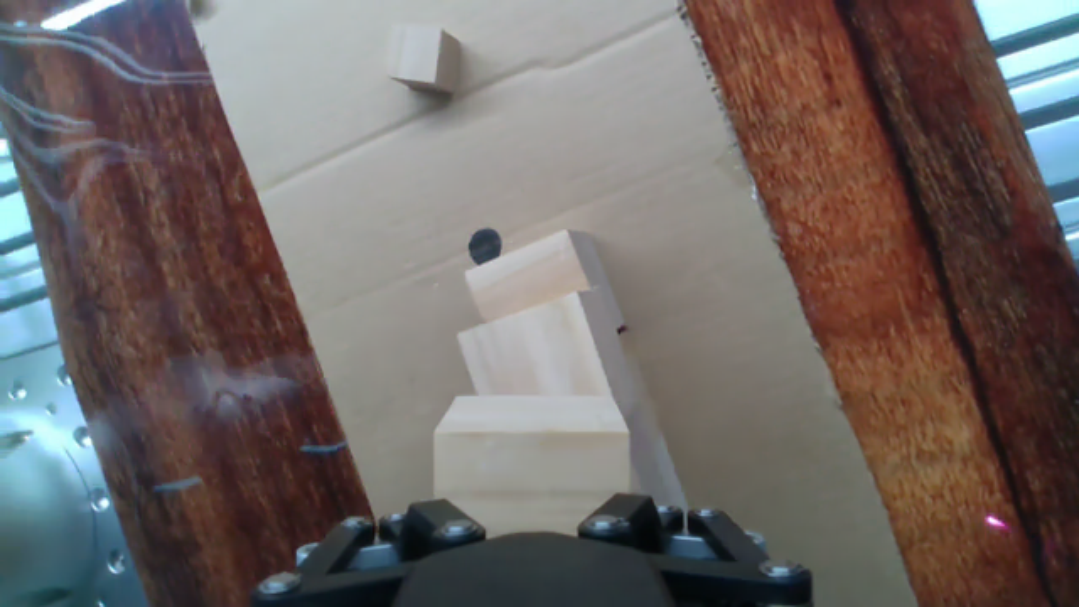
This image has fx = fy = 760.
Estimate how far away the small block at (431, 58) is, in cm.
43.0
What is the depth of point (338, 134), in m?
0.477
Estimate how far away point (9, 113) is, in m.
0.543
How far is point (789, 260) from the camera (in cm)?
42.3
